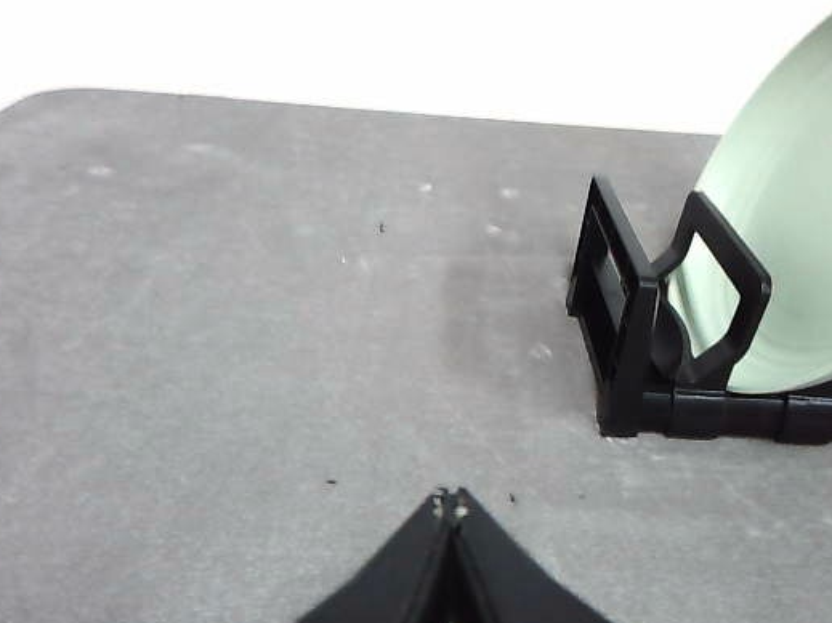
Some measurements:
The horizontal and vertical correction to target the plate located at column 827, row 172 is 18.3 centimetres right and 3.6 centimetres up.
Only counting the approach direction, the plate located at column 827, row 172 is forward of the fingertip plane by 24.9 centimetres.
